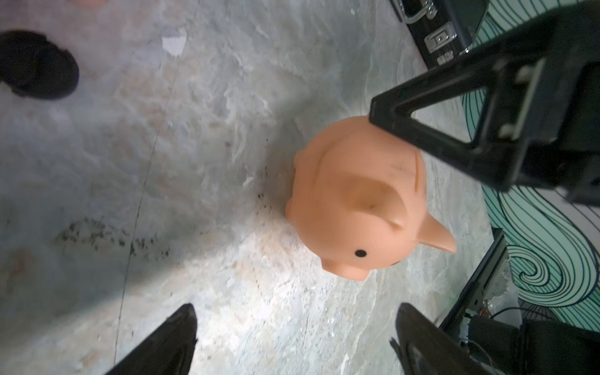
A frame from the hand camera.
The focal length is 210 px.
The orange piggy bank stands 106 millimeters high.
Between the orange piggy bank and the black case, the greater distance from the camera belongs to the black case.
